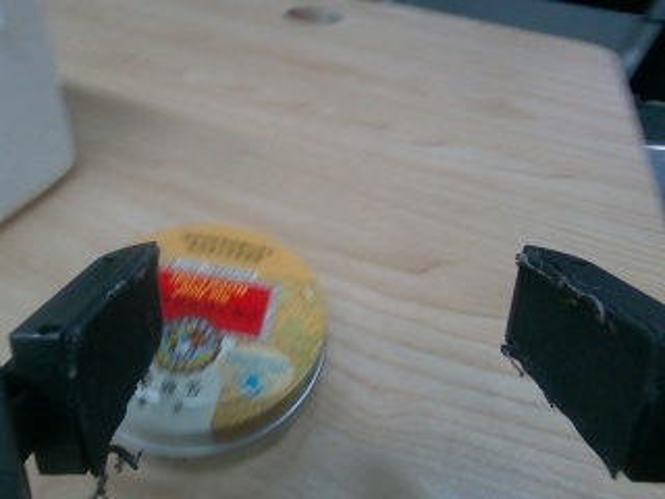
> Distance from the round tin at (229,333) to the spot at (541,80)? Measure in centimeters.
32.3 centimeters
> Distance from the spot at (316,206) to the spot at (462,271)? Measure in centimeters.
6.6 centimeters
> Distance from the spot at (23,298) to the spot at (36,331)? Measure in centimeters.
10.4 centimeters
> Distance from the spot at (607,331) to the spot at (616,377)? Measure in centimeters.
0.7 centimeters
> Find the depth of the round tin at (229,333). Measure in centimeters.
11.7 centimeters
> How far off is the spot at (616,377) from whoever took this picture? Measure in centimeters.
7.3 centimeters
